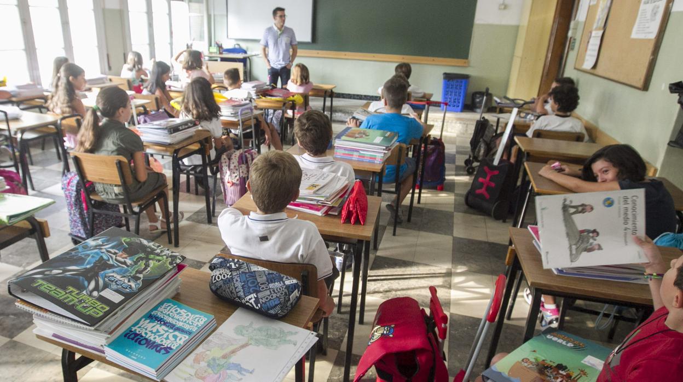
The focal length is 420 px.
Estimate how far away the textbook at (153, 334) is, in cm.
95.0
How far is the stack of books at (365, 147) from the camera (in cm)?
255.1
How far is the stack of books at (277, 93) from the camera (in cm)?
494.5
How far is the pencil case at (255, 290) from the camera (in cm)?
109.9
